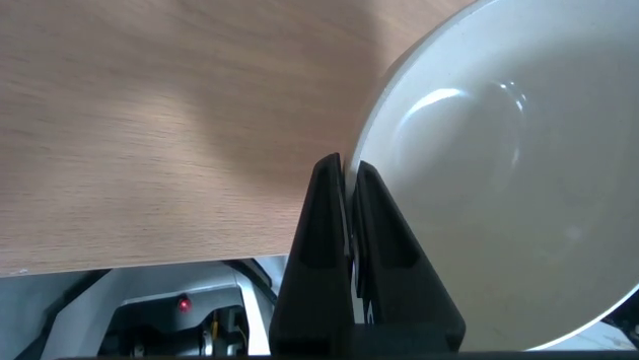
nearer to lens (the bowl at (x=504, y=170) / the surface at (x=13, y=189)): The surface at (x=13, y=189).
3D dist the surface at (x=217, y=326) to the bowl at (x=504, y=170): 69.7 cm.
the surface at (x=280, y=204) z distance from camera: 16.6 cm.
the surface at (x=262, y=283) distance from lens: 73.3 cm.
depth at the surface at (x=64, y=128): 11.0 cm.
the surface at (x=109, y=96) depth: 11.6 cm.
the surface at (x=535, y=96) or the surface at (x=217, y=326) nearer camera: The surface at (x=535, y=96).
line length the surface at (x=13, y=189) to the surface at (x=280, y=204): 10.0 cm.
